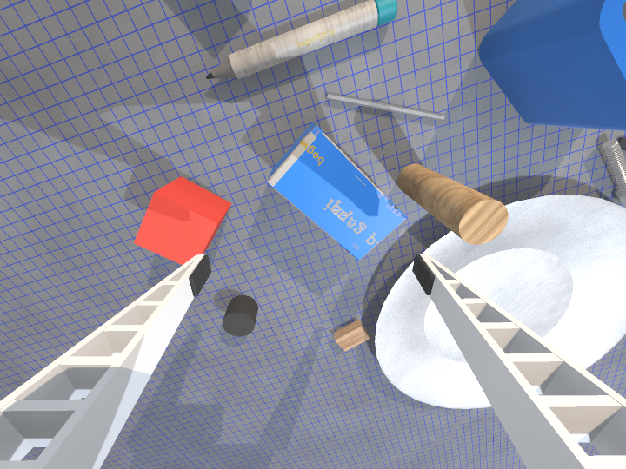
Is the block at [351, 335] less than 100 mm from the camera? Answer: No.
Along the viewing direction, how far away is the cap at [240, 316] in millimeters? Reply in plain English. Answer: About 211 mm.
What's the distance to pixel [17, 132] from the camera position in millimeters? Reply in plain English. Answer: I'd say 166 mm.
